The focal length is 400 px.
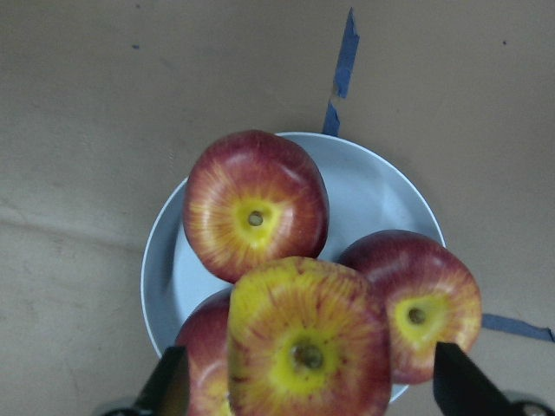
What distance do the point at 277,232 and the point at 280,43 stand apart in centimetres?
12.6

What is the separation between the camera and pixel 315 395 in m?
0.127

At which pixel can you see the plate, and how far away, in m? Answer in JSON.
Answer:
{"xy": [372, 181], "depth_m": 0.239}

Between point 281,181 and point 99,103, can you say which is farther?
point 99,103

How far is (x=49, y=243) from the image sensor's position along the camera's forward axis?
0.249m

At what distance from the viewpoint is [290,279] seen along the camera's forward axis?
0.427 feet

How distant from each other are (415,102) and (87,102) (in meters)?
0.200

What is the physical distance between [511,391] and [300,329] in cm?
21.3

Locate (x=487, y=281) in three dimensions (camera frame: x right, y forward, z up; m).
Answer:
(0.130, 0.254, -0.048)

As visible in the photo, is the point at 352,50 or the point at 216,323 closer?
the point at 216,323

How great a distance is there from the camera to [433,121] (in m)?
0.246

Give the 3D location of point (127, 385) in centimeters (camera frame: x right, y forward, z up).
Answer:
(-10.0, 25.7, -11.6)

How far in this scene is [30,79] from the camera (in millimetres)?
241

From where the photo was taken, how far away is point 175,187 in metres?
0.248

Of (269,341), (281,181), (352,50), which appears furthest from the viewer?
(352,50)

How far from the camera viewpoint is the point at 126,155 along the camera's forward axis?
0.806 ft

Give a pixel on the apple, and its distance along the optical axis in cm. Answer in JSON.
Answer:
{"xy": [303, 338], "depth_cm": 12.9}

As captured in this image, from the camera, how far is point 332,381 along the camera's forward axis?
0.420ft

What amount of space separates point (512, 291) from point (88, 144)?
282 mm
